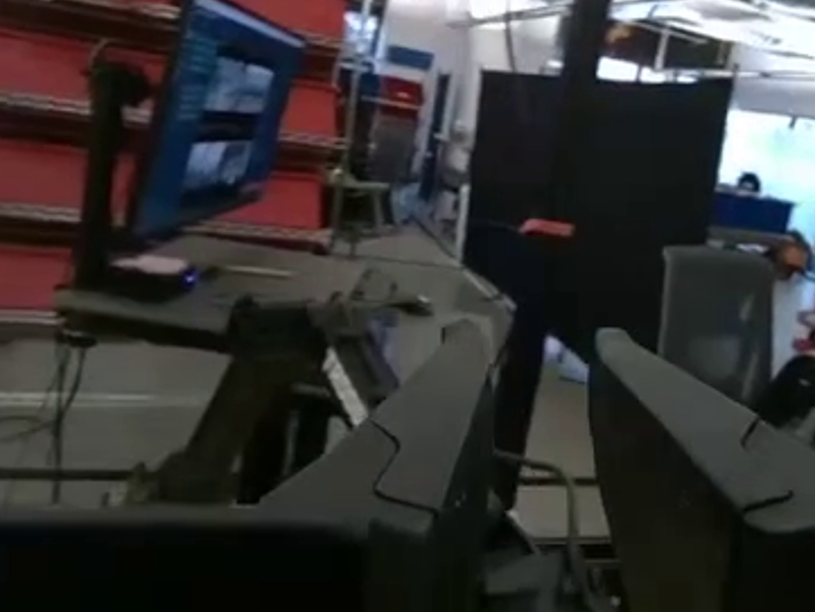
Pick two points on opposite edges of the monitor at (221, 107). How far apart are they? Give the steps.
Physical span ≈ 39.9 cm
Endpoints: (191, 222), (246, 12)
Apparent span = √((246 - 191)² + (222 - 12)²) = 217 px
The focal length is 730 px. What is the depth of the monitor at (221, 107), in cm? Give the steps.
Distance from the camera = focal length × physical span / apparent span = 730 × 39.9 / 217 = 134.2 cm
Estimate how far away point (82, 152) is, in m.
2.292
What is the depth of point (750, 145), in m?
4.832
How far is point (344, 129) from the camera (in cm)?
262.3
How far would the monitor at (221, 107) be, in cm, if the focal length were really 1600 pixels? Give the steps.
Distance from the camera = focal length × physical span / apparent span = 1600 × 39.9 / 217 = 294.2 cm
